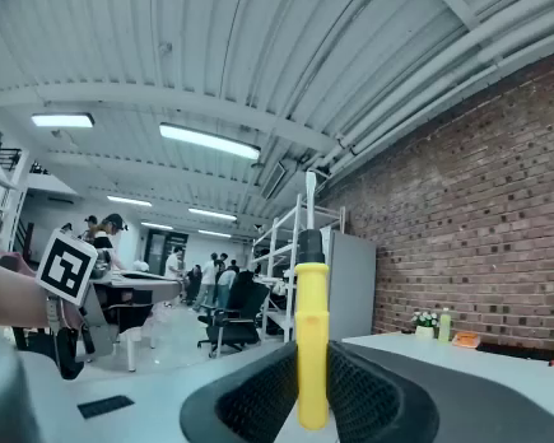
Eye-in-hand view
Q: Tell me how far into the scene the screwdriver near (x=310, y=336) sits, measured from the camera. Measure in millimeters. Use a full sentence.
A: The camera sees the screwdriver near (x=310, y=336) at a depth of 96 millimeters.
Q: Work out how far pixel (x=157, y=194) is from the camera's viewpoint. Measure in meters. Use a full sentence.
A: Pixel (x=157, y=194) appears at a camera distance of 4.818 meters.
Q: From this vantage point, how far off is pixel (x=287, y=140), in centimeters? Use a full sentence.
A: From the lens, pixel (x=287, y=140) is about 263.9 centimeters away.
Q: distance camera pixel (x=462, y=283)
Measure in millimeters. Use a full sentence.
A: From the lens, pixel (x=462, y=283) is about 812 millimeters away.
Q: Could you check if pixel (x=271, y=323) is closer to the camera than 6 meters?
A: Yes.
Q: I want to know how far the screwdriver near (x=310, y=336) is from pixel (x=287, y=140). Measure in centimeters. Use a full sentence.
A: The estimated distance from pixel (x=287, y=140) to the screwdriver near (x=310, y=336) is 281.0 centimeters.
